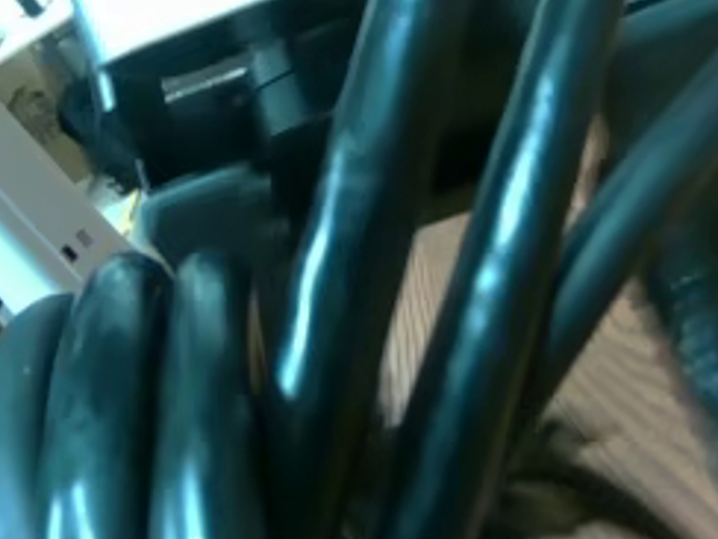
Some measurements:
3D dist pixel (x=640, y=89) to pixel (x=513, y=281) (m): 0.067
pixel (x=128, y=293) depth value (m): 0.085
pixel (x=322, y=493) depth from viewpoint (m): 0.077
